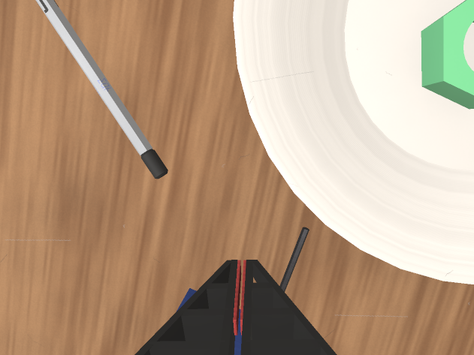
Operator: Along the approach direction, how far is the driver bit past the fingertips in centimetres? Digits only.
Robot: 2.5
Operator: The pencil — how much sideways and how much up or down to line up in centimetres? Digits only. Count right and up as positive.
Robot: (-6.2, 5.6)
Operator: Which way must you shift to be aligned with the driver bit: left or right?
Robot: right
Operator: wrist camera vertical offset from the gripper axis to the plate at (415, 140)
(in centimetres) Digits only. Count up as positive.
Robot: 3.7
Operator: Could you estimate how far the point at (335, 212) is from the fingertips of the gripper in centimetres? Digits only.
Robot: 4.3
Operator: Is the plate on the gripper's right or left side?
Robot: right
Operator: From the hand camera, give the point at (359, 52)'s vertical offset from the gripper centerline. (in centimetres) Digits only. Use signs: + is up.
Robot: 7.1
